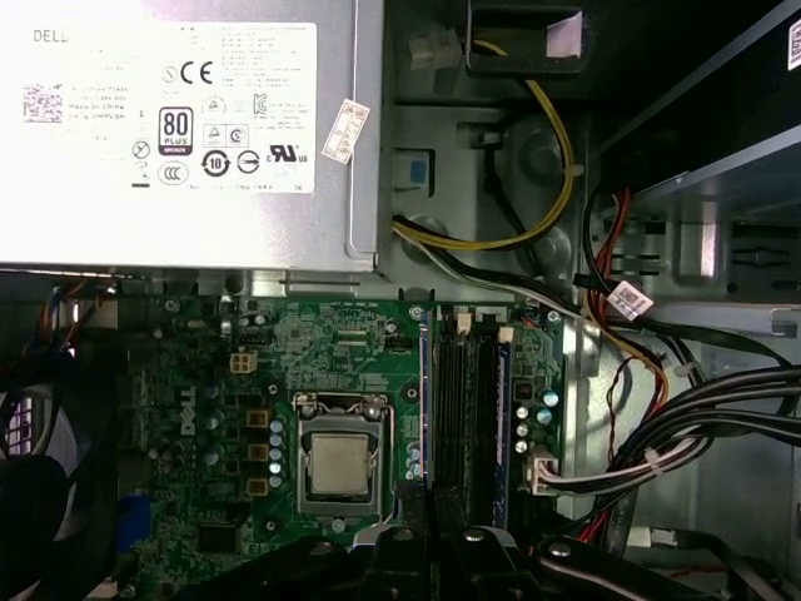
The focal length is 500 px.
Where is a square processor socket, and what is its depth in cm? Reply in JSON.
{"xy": [341, 456], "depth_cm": 26.1}
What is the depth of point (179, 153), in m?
0.124
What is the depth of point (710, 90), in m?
0.170
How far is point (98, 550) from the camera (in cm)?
20.8
